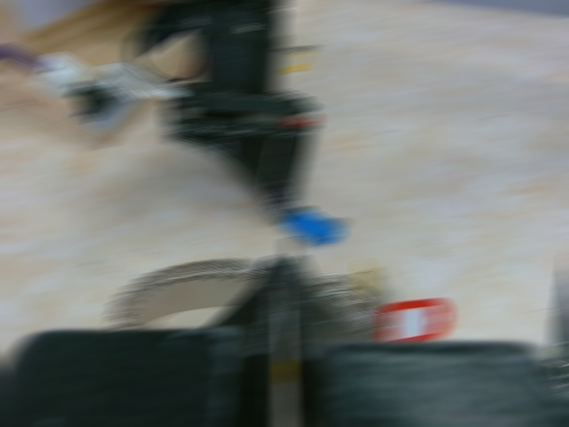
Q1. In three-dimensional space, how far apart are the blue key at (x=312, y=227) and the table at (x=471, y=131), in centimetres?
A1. 21.3

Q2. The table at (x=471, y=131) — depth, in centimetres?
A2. 38.8

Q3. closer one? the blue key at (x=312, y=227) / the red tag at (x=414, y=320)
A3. red tag

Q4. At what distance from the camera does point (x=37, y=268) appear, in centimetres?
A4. 31.5

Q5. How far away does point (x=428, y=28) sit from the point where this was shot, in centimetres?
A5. 54.8

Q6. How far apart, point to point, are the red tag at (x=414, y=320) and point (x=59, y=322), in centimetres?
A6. 25.5

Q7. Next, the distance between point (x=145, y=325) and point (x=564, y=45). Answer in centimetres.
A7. 59.5

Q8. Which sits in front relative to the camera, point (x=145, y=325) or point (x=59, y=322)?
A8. point (x=145, y=325)

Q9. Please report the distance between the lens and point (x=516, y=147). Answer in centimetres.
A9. 36.7

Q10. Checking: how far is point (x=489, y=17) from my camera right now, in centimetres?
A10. 55.5

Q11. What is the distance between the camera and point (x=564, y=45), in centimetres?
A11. 48.7

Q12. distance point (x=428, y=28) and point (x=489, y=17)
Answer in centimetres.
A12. 9.7

